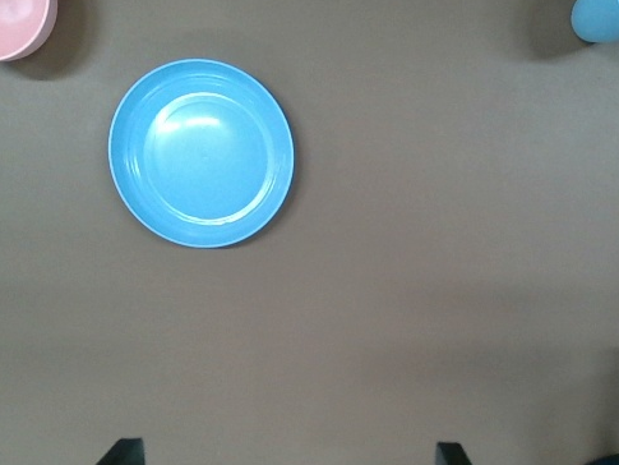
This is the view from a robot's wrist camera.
The TCP must translate sideways to align with the blue plate at [201, 152], by 12.6 cm to the left.
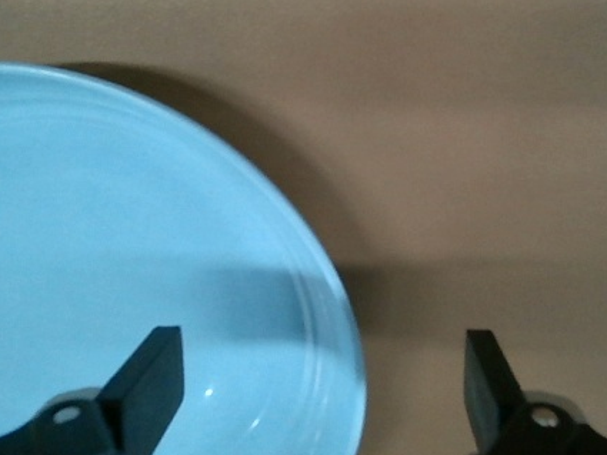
The TCP must translate sideways to align with the blue plate at [90, 260], by 8.0 cm to the left.
